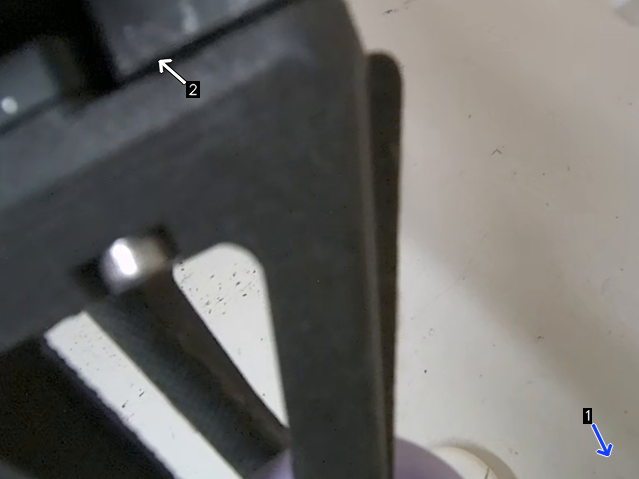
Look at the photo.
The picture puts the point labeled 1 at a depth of 25.3 centimetres.
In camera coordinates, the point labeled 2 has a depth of 4.6 centimetres.
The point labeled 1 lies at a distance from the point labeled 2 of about 27.5 centimetres.
